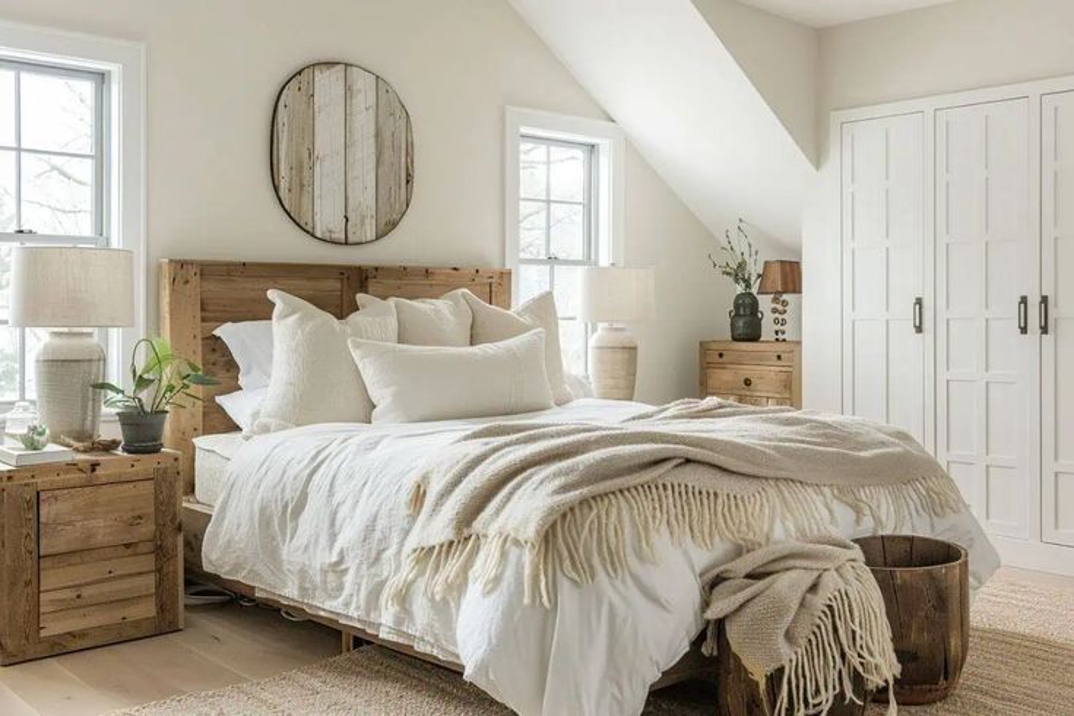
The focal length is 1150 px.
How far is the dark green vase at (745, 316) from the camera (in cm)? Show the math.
Edges: (745, 290), (745, 342)
Actual size: about 26.9 cm
Size in the image = 342 - 290 = 52 px
Distance = focal length * actual size / size in the image = 1150 * 26.9 / 52 = 594.9 cm
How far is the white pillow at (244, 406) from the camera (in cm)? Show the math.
Edges: (215, 397), (265, 397)
Actual size: about 18.4 cm
Size in the image = 265 - 215 = 50 px
Distance = focal length * actual size / size in the image = 1150 * 18.4 / 50 = 423.2 cm
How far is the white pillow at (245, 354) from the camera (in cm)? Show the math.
Edges: (245, 320), (245, 390)
Actual size: about 26.2 cm
Size in the image = 390 - 320 = 70 px
Distance = focal length * actual size / size in the image = 1150 * 26.2 / 70 = 430.4 cm
